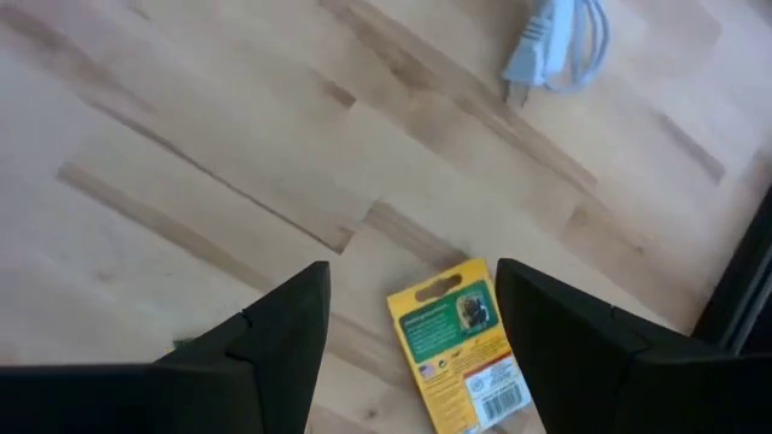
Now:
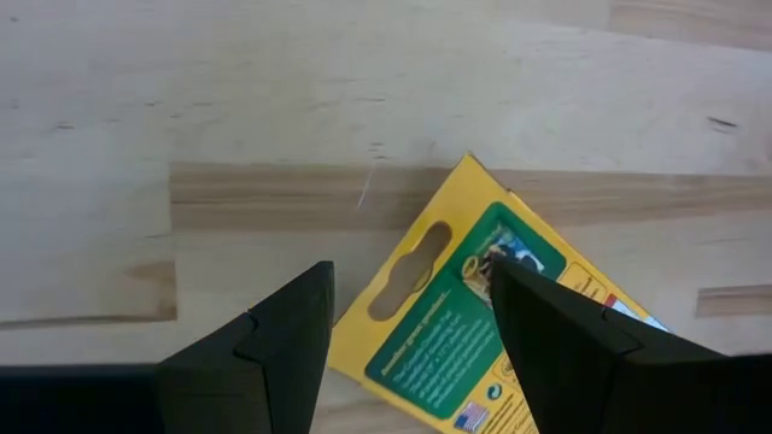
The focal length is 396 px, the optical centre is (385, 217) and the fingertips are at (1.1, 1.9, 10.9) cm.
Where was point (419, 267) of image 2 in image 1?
[442, 287]
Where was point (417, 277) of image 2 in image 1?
[440, 291]
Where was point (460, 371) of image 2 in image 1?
[433, 344]
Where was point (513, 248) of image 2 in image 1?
[481, 302]
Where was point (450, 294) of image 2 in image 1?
[447, 306]
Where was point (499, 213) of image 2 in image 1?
[482, 285]
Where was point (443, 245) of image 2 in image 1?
[455, 284]
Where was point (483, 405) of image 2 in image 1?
[434, 367]
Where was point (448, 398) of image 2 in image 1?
[422, 353]
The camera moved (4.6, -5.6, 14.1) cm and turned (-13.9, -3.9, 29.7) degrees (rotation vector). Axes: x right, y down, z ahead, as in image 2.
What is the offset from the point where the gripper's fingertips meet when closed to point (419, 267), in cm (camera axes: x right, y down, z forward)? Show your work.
Match in image 1: (442, 287)
Lens distortion: small
Corrected for the turn = (442, 287) rotated by (13.9, 3.9, -29.7) degrees = (472, 150)
Parallax in y = 150 - 267 = -117 px
Pixels from centre = 150 - 217 = -67 px
Depth = (focal length × move down - pixels from centre × move ahead) / parallax = (396 × (-5.6) - (-67) × 14.1) / (-117) = (-2217.6 - (-944.7)) / (-117) = -1272.9 / (-117) = 10.9 cm
Right of the camera = (x - centre x) × depth / focal length = (419 - 385) × 10.9 / 396 = 0.9 cm
Down from the camera = (y - centre y) × depth / focal length = (267 - 217) × 10.9 / 396 = 1.4 cm
From the fingertips = (right, down, depth) - fingertips = (0.9, 1.4, 10.9) - (1.1, 1.9, 10.9) = (-0.2, -0.5, 0.0) cm
Would closing now pinch that exact spot? yes
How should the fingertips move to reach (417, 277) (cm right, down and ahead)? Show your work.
Match in image 1: (440, 291)
Lens distortion: small
Corrected for the turn = (440, 291) rotated by (13.9, 3.9, -29.7) degrees = (472, 155)
Parallax in y = 155 - 277 = -122 px
Pixels from centre = 155 - 217 = -62 px
Depth = (focal length × move down - pixels from centre × move ahead) / parallax = (396 × (-5.6) - (-62) × 14.1) / (-122) = (-2217.6 - (-874.2)) / (-122) = -1343.4 / (-122) = 11.0 cm
Right of the camera = (x - centre x) × depth / focal length = (417 - 385) × 11.0 / 396 = 0.9 cm
Down from the camera = (y - centre y) × depth / focal length = (277 - 217) × 11.0 / 396 = 1.7 cm
From the fingertips = (right, down, depth) - fingertips = (0.9, 1.7, 11.0) - (1.1, 1.9, 10.9) = (-0.2, -0.2, 0.1) cm
Would closing now pinch that exact spot? yes
